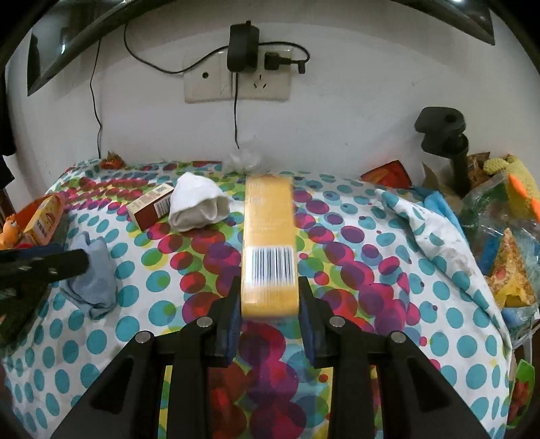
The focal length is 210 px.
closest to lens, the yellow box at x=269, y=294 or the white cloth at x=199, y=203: yellow box
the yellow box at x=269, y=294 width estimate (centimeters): 3
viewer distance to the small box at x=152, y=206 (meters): 0.21
